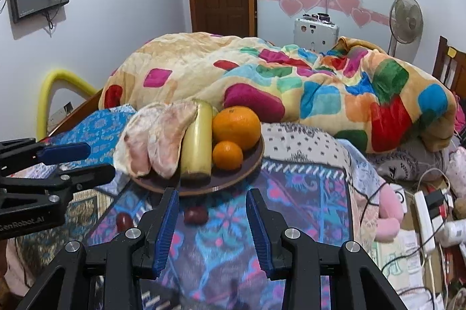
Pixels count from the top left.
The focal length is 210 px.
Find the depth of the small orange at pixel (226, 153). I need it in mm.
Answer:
236
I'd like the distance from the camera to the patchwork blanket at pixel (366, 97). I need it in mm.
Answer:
451
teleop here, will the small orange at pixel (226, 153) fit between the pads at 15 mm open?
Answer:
no
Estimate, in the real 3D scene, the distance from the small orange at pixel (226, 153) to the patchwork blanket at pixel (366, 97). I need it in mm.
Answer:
494
